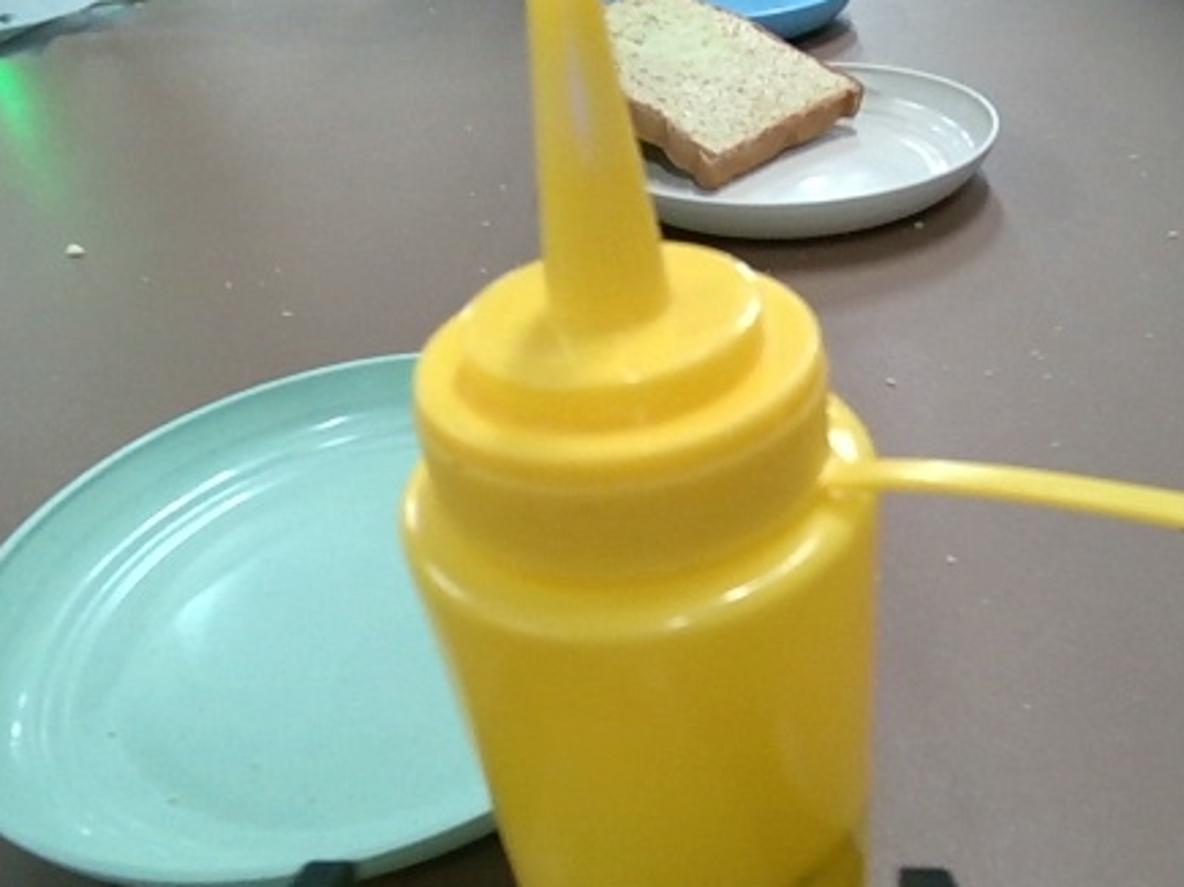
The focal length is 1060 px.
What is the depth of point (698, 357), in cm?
8.4
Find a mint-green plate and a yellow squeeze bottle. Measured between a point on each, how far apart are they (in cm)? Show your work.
Mint-green plate: pixel (194, 695), depth ≈ 25.5 cm
Yellow squeeze bottle: pixel (640, 564), depth ≈ 8.9 cm
Difference across the image ≈ 12.5 cm
Depth difference = 25.5 - 8.9 = 16.6 cm
Total distance = √(difference across the image² + depth difference²) = √(12.5² + 16.6²) = 20.8 cm
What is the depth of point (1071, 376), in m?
0.36
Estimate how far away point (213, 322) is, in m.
0.44
